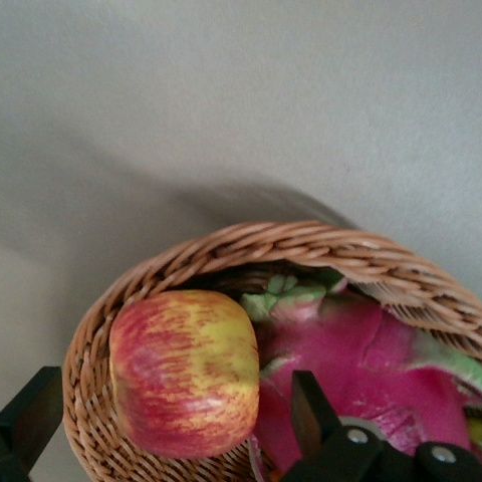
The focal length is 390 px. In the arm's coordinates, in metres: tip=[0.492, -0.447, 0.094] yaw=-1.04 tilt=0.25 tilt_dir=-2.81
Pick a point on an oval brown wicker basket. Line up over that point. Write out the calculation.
Oval brown wicker basket: pixel (179, 266)
Spot straight below the gripper: (177, 392)
Gap right in the image ~ -0.001 m
Gap up in the image ~ 0.044 m
Image right, in the arm's axes = (cos(yaw), sin(yaw)) = (cos(-1.04), sin(-1.04)) = (0.506, -0.862)
Image up, in the arm's axes = (-sin(yaw), cos(yaw)) = (0.862, 0.506)
Move = gap right * image right + gap up * image up = -0.001 * (0.506, -0.862) + 0.044 * (0.862, 0.506) = (0.037, 0.023) m
Target = tip + move = (0.492, -0.447) + (0.037, 0.023) = (0.529, -0.424) m
Length of the move = sqrt(0.037**2 + 0.023**2) = 0.044 m
Already lined up (within 0.02 m)? 0.044 >= 0.02, so no
